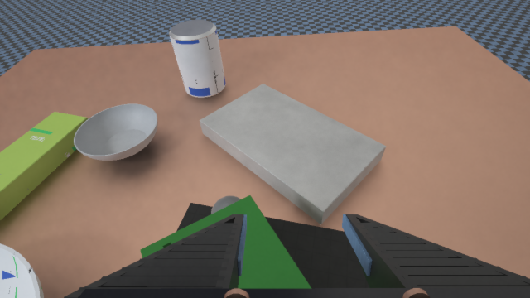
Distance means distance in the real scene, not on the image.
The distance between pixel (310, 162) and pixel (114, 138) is 29.3 cm.
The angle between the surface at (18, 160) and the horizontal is 0 deg.
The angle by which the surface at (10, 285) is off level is 40 deg.
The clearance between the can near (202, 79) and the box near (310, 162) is 6.4 cm.
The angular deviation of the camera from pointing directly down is 45 deg.
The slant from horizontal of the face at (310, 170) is 0 deg.
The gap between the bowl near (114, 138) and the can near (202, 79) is 8.5 cm.
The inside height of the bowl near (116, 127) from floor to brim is 3.0 cm.
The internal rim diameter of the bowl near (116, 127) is 10.7 cm.
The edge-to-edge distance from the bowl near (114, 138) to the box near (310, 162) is 5.8 cm.
